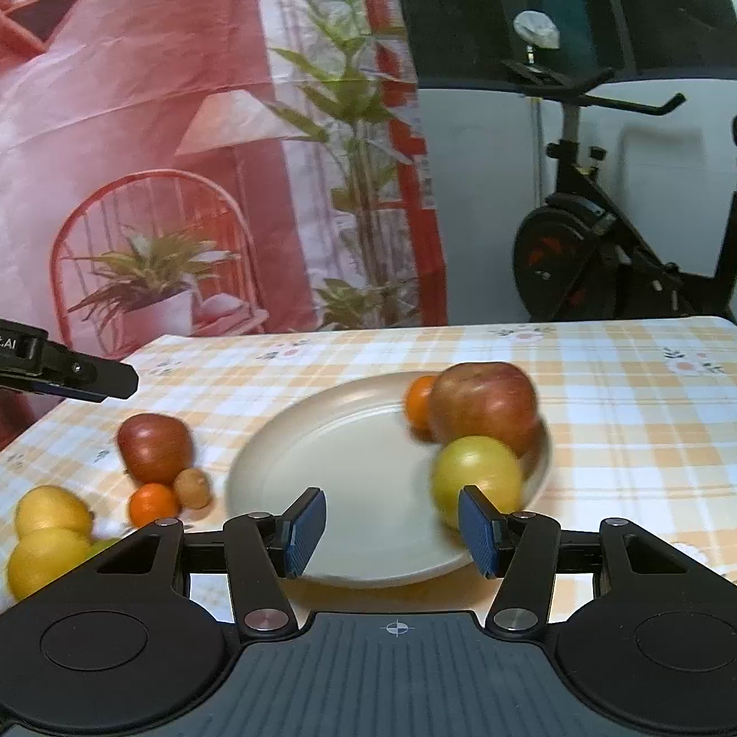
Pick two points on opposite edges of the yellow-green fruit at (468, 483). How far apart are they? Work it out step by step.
Physical span ≈ 4.5 cm
Opposite edges: (432, 502), (518, 459)
Span in the image = √((518 − 432)² + (502 − 459)²) = 96 px
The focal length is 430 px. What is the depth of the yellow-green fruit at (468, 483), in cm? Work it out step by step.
Depth = focal length × physical span / span in the image = 430 × 4.5 / 96 = 20.2 cm
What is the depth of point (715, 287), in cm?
76.9
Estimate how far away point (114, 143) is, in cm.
52.9
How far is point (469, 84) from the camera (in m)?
1.285
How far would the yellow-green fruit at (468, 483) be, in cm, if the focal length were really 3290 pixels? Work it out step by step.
Depth = focal length × physical span / span in the image = 3290 × 4.5 / 96 = 154.2 cm
